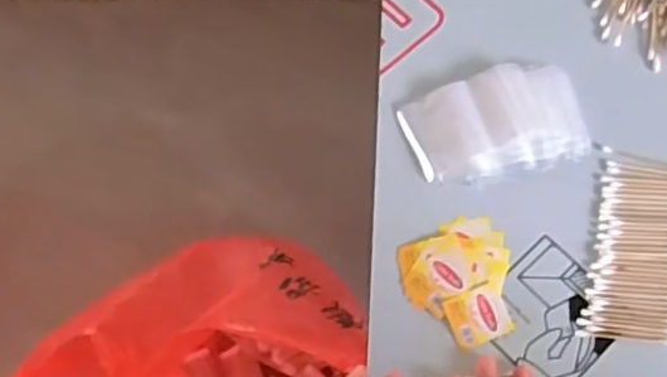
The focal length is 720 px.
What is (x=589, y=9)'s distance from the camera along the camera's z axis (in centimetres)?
60.9

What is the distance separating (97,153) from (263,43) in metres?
0.30

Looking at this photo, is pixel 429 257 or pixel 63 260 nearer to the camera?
pixel 429 257

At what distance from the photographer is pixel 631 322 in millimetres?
497

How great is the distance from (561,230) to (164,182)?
71.3 centimetres

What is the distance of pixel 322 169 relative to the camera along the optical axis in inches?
43.43

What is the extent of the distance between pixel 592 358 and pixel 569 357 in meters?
0.02

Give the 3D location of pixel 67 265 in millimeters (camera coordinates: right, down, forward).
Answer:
(-362, 110, 1067)

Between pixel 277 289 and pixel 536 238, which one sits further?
pixel 277 289

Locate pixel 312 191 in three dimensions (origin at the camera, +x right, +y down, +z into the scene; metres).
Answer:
(-0.027, 0.005, 1.097)

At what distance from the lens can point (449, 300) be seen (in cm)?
51.9

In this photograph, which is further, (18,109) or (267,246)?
(18,109)

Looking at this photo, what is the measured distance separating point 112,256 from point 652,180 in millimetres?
775

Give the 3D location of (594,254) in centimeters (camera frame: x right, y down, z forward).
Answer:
(19.7, 4.9, 52.2)

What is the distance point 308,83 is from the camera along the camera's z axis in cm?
114.2

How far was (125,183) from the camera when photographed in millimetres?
1121

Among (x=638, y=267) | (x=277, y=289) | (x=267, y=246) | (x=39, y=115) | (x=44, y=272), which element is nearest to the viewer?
(x=638, y=267)

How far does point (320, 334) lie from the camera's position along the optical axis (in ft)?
2.23

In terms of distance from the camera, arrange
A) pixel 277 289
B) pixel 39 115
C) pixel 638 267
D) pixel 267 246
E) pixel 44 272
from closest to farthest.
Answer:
1. pixel 638 267
2. pixel 277 289
3. pixel 267 246
4. pixel 44 272
5. pixel 39 115

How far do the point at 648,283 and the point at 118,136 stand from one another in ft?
2.83

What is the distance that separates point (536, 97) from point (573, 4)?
0.10 meters

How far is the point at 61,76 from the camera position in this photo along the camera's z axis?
1.23 meters

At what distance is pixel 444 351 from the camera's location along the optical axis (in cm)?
50.9
